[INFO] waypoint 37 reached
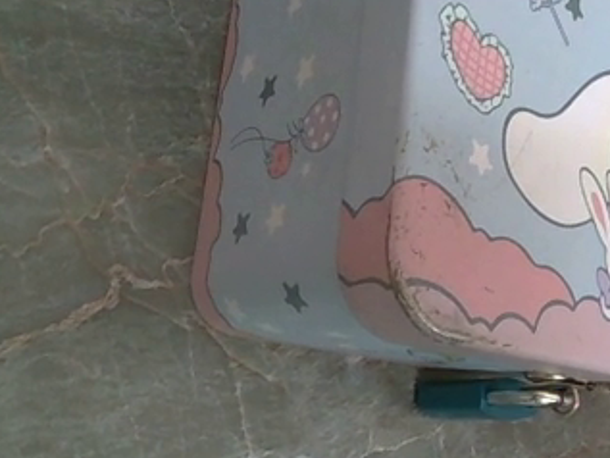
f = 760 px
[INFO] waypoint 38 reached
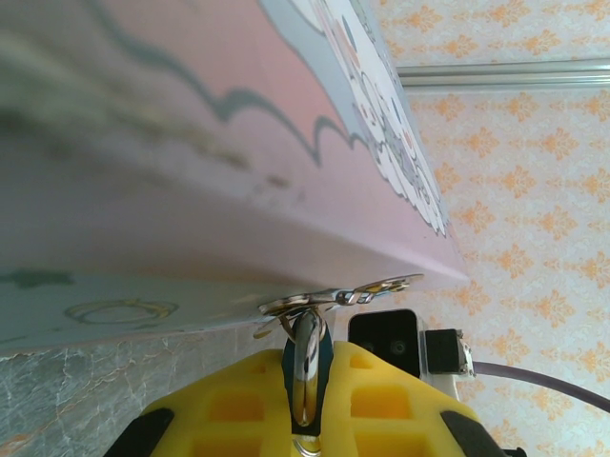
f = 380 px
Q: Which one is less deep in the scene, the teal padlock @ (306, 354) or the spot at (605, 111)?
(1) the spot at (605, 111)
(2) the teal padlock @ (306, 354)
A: 2
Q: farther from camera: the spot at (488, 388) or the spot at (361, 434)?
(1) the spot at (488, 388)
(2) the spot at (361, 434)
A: 1
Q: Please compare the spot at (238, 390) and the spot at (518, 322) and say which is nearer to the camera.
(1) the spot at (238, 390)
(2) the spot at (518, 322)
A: 1
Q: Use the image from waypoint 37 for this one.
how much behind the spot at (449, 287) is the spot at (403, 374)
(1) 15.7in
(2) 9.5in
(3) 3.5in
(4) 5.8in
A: 3
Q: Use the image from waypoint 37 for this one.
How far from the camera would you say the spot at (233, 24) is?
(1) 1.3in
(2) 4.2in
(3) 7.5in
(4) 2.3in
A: 3
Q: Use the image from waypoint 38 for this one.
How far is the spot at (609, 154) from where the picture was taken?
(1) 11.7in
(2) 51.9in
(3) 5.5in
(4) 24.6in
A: 4
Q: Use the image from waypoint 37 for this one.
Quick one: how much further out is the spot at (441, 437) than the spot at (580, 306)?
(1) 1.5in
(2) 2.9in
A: 2
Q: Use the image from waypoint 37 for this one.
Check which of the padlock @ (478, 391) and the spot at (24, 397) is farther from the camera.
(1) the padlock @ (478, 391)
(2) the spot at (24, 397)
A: 1
